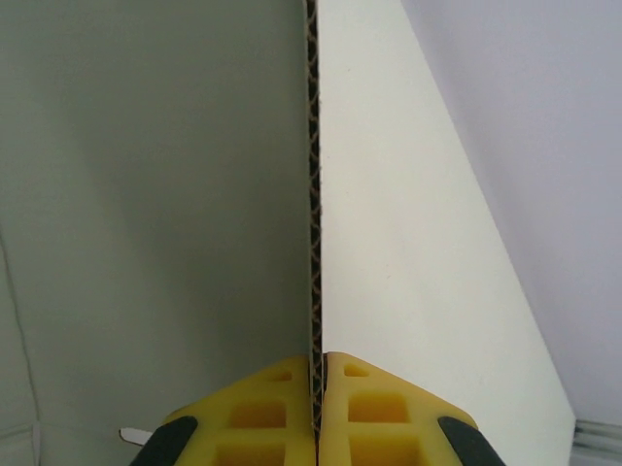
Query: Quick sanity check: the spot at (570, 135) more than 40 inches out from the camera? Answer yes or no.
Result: no
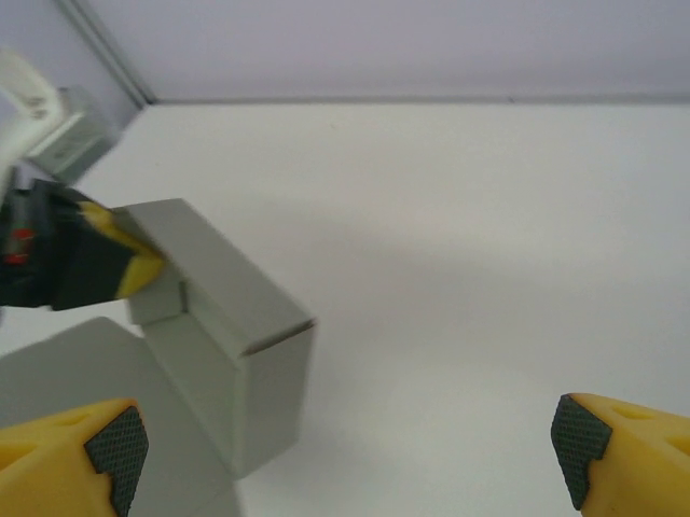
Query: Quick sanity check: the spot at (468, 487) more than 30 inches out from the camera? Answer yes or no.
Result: no
